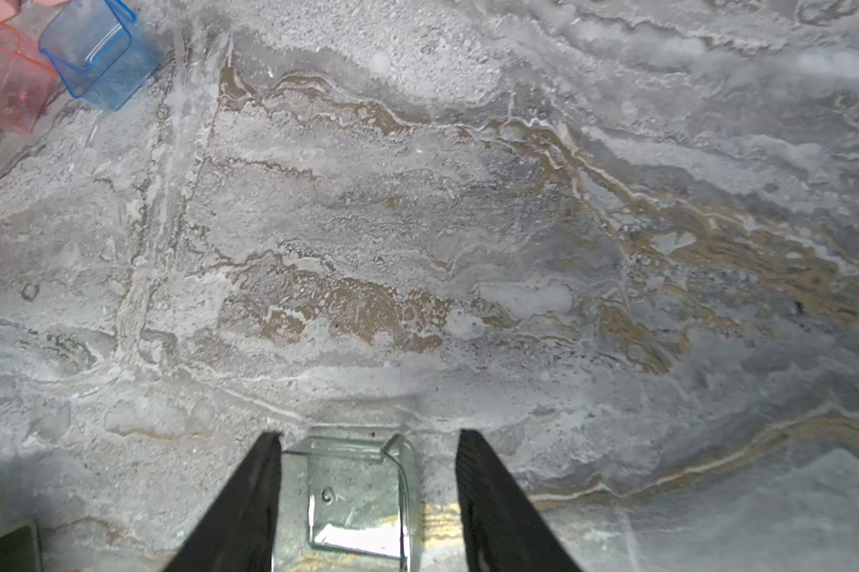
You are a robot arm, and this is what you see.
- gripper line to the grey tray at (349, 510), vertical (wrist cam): Down: 10cm
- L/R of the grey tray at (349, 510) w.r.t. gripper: Left
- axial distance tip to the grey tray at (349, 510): 5cm
